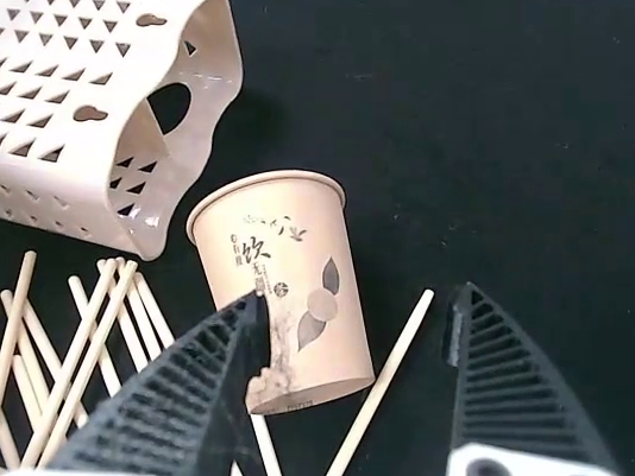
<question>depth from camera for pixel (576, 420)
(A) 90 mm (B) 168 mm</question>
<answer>A</answer>
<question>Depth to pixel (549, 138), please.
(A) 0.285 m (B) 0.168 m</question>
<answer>A</answer>
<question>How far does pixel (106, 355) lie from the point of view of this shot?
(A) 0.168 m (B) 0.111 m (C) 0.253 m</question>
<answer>C</answer>
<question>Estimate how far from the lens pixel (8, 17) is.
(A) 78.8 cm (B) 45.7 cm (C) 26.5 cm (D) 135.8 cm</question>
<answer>C</answer>
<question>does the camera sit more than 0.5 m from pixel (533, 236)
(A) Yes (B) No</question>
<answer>B</answer>
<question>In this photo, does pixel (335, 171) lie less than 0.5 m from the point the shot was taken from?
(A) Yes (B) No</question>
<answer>A</answer>
